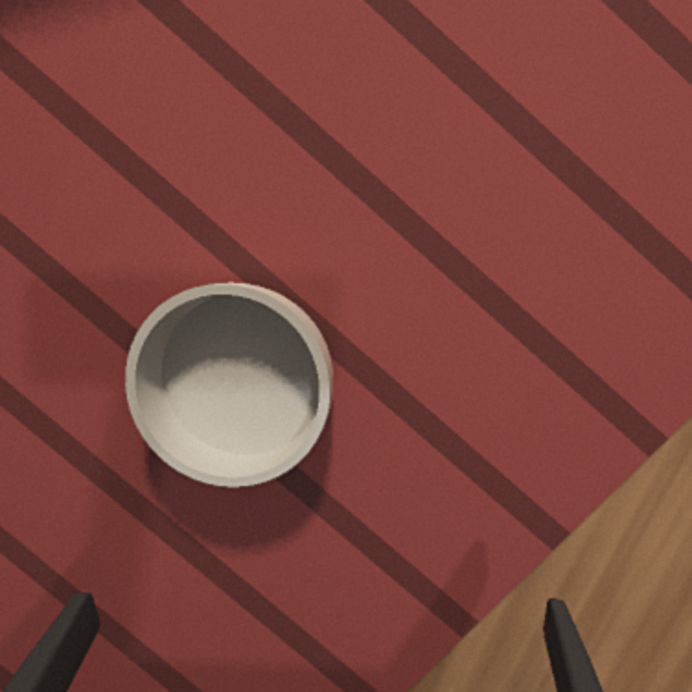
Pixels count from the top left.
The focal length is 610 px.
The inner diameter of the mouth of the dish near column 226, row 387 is 4.6 cm.
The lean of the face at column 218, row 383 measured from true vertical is 90 degrees.
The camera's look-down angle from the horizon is 76 degrees.
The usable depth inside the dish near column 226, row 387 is 1.2 cm.
